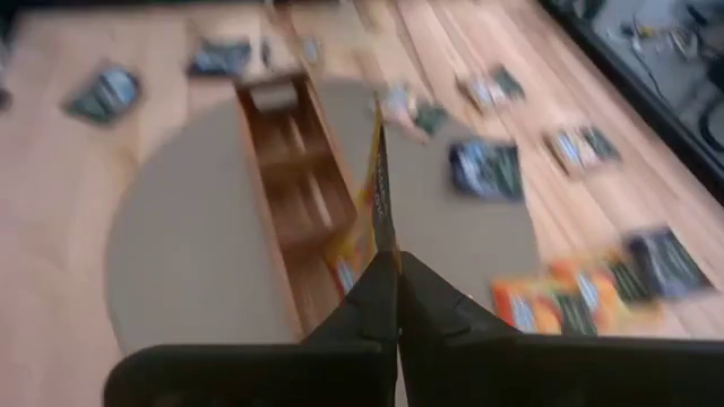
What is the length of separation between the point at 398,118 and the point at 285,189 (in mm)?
154

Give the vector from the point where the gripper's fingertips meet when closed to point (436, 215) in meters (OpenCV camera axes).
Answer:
(0.062, -0.009, 0.236)

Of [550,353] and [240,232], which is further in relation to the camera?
[240,232]

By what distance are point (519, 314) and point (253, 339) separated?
0.681 feet

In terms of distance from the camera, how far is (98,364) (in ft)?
0.844

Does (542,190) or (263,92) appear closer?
(263,92)

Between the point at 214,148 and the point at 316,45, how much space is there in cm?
20.3

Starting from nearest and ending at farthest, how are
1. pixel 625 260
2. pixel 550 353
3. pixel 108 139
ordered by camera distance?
pixel 550 353 < pixel 625 260 < pixel 108 139

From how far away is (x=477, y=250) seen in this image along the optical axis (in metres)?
0.328

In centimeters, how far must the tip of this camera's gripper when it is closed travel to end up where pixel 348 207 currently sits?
19.9

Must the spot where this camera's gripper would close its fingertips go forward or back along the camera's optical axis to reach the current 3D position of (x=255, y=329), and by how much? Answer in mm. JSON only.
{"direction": "forward", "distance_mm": 168}

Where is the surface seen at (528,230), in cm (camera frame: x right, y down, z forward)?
(16.0, 2.3, 34.3)

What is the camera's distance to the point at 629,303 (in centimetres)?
30.6

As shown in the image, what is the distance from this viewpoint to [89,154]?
1.166ft

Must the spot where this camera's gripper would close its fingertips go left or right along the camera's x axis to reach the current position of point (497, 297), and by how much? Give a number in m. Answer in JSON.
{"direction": "right", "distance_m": 0.103}

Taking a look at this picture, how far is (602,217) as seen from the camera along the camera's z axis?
0.357 m

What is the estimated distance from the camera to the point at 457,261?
12.59 inches

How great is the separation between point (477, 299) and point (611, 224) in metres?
0.167

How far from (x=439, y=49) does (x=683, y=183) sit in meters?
0.320

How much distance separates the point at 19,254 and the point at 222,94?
23.7 cm

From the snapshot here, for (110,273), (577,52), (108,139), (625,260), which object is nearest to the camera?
(110,273)

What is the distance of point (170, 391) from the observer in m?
0.035

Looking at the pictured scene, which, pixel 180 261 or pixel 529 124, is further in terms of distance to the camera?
pixel 529 124

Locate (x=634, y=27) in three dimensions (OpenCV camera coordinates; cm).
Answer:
(163.0, -105.3, 214.3)

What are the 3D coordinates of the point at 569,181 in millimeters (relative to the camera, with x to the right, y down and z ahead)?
(220, -25, 379)

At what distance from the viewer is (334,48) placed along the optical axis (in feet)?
1.554

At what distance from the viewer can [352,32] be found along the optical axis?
0.495 m
